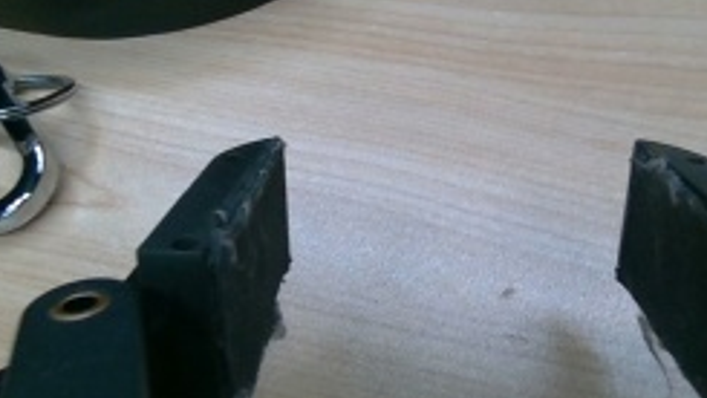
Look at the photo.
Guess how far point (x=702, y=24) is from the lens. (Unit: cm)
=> Approximately 15.2 centimeters.
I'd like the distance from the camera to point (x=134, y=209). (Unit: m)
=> Roughly 0.138 meters from the viewpoint.
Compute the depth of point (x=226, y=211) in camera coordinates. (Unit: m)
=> Approximately 0.077 meters.
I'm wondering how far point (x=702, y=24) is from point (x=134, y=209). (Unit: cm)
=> Best guess: 14.5 centimeters.
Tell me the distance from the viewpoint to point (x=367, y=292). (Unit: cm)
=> Approximately 12.3 centimeters.
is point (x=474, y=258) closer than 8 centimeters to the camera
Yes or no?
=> No
